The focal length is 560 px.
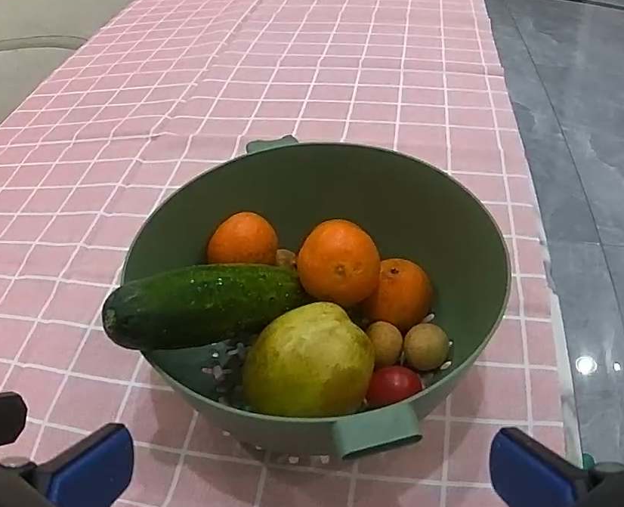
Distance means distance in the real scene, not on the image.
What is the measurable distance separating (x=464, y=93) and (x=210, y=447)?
1.413 feet

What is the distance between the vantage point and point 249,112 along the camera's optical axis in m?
0.549

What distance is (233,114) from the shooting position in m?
0.548

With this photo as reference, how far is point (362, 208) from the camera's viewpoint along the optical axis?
354mm

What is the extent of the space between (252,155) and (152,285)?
0.418 feet

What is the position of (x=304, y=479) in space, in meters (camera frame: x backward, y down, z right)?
(-0.274, 0.115, -0.004)

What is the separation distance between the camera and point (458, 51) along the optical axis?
0.635m

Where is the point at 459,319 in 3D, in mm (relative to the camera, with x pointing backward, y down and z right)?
(-308, 36, 82)

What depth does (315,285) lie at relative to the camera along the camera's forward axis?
1.004 ft

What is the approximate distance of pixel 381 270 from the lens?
0.328 metres

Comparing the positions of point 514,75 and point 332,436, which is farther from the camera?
point 514,75

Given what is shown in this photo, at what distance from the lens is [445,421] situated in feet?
0.957

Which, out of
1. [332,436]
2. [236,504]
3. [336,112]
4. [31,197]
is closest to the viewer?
[332,436]

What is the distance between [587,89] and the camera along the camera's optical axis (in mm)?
1397

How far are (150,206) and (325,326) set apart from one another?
0.241 m

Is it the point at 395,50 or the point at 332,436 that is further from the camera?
the point at 395,50

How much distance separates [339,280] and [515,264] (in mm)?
145

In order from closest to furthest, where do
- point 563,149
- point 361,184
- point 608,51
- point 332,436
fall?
point 332,436 → point 361,184 → point 563,149 → point 608,51

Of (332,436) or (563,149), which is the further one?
(563,149)

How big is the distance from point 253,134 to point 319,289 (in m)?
0.253

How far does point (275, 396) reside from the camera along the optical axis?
25.9 cm

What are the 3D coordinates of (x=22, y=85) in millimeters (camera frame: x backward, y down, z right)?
(-727, -253, -421)

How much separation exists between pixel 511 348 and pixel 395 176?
125 millimetres
